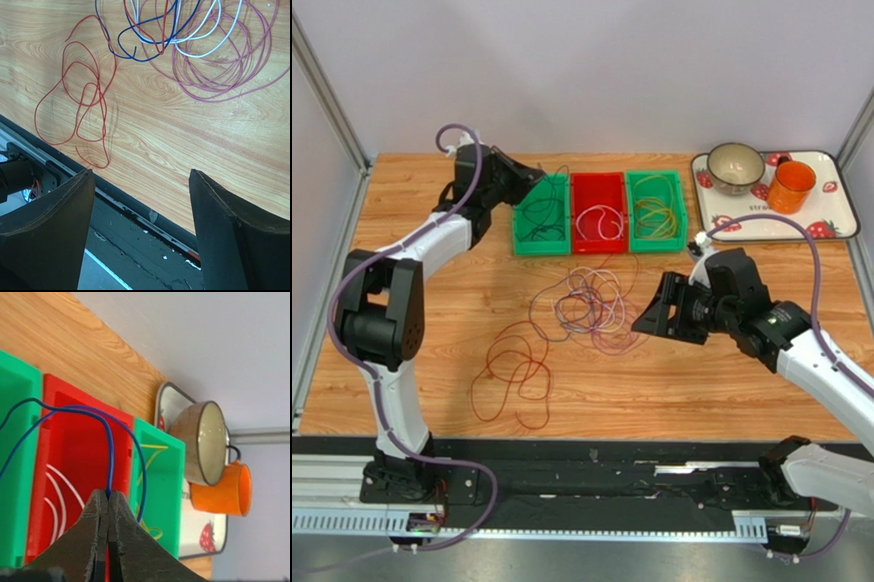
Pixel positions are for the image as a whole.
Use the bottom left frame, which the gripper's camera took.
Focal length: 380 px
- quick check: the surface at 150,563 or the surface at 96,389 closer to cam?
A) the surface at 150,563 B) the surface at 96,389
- A)
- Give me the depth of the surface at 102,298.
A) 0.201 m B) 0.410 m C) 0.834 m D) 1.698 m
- B)
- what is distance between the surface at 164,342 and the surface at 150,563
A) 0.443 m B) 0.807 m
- A)
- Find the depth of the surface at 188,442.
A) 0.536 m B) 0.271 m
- A)
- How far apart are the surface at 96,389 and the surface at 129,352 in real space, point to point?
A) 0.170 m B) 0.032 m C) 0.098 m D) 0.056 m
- C)
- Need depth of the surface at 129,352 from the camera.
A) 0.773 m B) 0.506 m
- B)
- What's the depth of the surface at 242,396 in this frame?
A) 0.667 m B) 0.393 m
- A)
